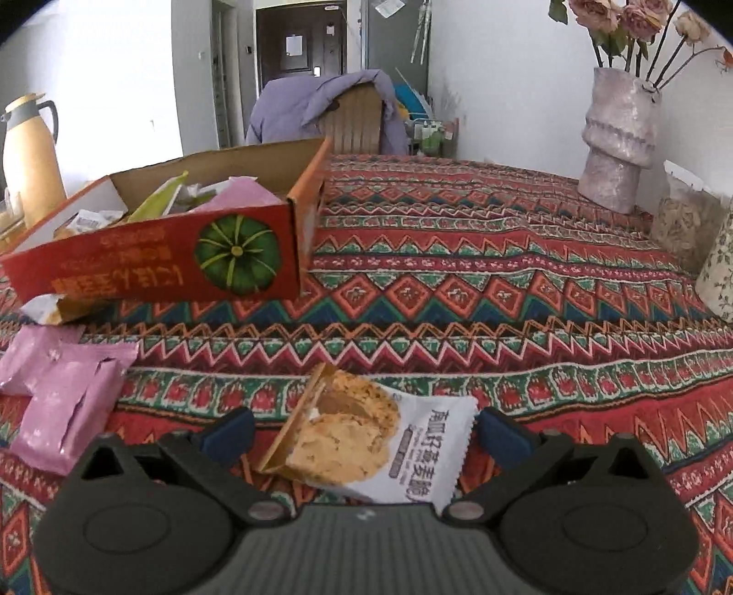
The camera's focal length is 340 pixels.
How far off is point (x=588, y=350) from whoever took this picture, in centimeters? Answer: The camera is 19.1cm from point (x=588, y=350).
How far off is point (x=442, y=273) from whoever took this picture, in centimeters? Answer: The camera is 25.7cm from point (x=442, y=273).
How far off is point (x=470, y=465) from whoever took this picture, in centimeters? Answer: The camera is 13.9cm from point (x=470, y=465).
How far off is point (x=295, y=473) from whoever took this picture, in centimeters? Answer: The camera is 12.9cm from point (x=295, y=473).
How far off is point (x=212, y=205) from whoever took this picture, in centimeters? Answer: The camera is 20.6cm from point (x=212, y=205).
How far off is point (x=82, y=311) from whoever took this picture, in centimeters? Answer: The camera is 19.4cm from point (x=82, y=311).
